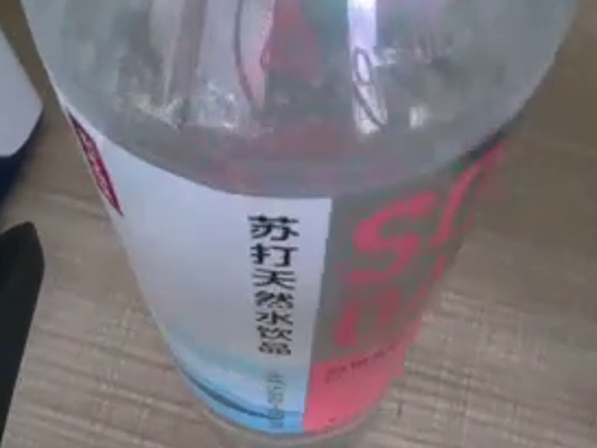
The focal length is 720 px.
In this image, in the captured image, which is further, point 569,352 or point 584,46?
point 584,46

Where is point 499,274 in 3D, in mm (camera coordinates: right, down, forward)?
(62, 16, 223)

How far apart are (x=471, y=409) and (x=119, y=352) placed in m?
0.104

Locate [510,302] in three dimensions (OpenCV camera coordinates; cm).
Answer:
(6.4, 2.4, 21.8)

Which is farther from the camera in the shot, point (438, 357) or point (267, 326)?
point (438, 357)

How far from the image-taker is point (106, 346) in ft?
0.686

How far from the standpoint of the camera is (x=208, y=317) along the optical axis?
94 mm

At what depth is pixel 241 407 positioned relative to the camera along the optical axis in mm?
131

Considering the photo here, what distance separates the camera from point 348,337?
0.097m

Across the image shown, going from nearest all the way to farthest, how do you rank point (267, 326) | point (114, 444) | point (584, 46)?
point (267, 326) < point (114, 444) < point (584, 46)

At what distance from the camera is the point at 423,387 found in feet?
0.671

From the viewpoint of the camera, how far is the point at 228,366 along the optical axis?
0.109m

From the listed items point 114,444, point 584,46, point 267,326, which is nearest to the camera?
point 267,326

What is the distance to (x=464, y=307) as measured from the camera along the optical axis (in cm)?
21.7

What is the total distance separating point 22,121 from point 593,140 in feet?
0.619

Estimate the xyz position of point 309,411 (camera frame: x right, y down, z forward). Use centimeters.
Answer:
(0.2, 3.5, 12.9)

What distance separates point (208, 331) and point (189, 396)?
4.38 inches

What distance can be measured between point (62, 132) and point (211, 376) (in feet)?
0.500

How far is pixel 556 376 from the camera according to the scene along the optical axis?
0.679 ft

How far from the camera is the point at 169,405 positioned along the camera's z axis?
0.200 meters

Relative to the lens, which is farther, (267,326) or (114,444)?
(114,444)

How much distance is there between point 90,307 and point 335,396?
0.116m
